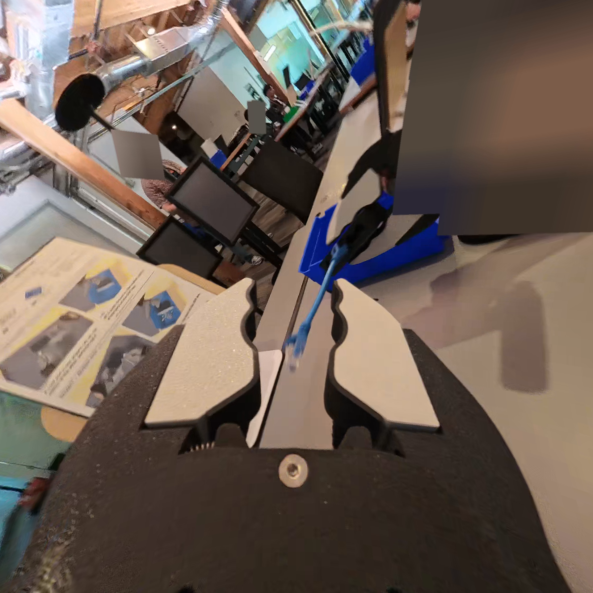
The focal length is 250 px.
Please report the distance between the lens and the grey tabletop at column 481, row 321.
roughly 33.9 centimetres

What is the distance between the camera and the point at column 348, row 311?
roughly 10.2 centimetres

distance from camera to the point at column 475, row 246?
roughly 41.1 centimetres

please estimate depth for the point at column 279, row 233
roughly 351.6 centimetres

Estimate the camera's range to the point at column 90, row 309.
roughly 45.5 centimetres

Depth difference? the point at column 23, row 542 vs. the point at column 279, row 301.
roughly 325.4 centimetres

How far is it from the grey tabletop at column 481, row 321 over to the point at column 23, row 542?
roughly 716.8 centimetres

